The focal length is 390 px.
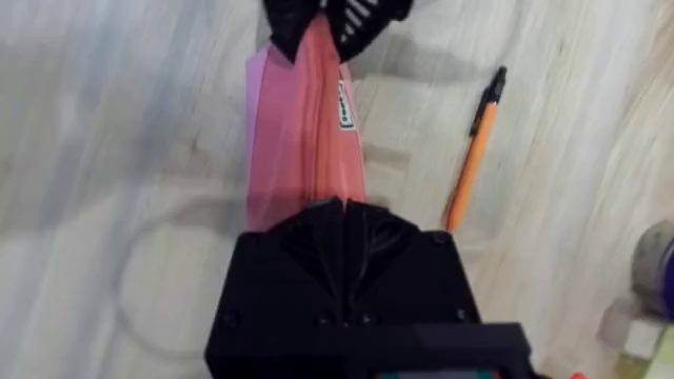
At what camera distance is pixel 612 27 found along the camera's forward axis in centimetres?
34.9

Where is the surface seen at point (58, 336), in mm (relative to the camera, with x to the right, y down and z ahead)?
(-209, 113, 284)

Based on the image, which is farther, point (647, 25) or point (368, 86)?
point (647, 25)

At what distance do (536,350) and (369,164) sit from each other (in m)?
0.230

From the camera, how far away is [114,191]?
28.5 cm

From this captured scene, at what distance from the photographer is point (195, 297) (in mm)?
299

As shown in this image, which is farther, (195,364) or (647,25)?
(647,25)

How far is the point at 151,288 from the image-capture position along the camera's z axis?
0.293m

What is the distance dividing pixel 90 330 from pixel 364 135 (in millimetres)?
257

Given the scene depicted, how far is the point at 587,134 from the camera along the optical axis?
35.0cm

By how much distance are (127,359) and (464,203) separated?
0.961 feet

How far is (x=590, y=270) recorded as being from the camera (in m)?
0.356

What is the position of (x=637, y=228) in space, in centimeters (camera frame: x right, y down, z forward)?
(27.9, 4.2, 36.3)

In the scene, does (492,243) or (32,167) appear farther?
(492,243)

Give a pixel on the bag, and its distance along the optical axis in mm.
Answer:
(305,137), 224 mm

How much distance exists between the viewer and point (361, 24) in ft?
0.696

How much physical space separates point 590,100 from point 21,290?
0.487m

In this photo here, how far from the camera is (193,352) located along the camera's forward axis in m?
0.301
